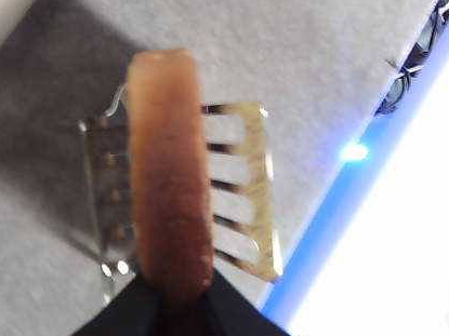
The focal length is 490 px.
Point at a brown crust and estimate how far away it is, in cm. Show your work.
Position in the image: (169, 178)
Edge pixels: (162, 51), (177, 305)
Size in pixels = √((177 - 162)² + (305 - 51)²) = 254 px
Real size ≈ 5.7 cm
Depth = focal length × real size / size in pixels = 490 × 5.7 / 254 = 11.0 cm
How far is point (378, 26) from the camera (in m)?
0.29
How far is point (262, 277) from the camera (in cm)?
21.8
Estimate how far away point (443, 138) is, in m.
0.31
